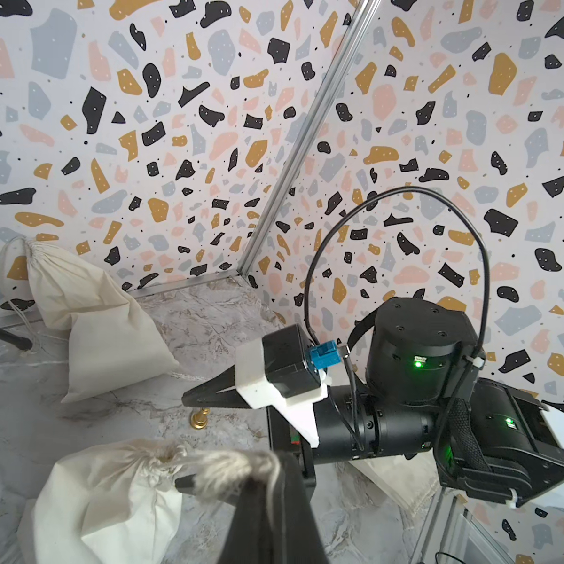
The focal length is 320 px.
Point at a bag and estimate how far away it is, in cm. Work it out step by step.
Position in the image: (118, 351)
Endpoints: (42, 242), (122, 386)
Size in pixels = √((122 − 42)² + (386 − 242)²) = 165 px
Actual size ≈ 24.8 cm
Distance from the camera = focal length × actual size / size in pixels = 320 × 24.8 / 165 = 48.1 cm
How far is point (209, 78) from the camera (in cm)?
53.1
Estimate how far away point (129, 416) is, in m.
0.519
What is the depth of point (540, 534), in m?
0.644
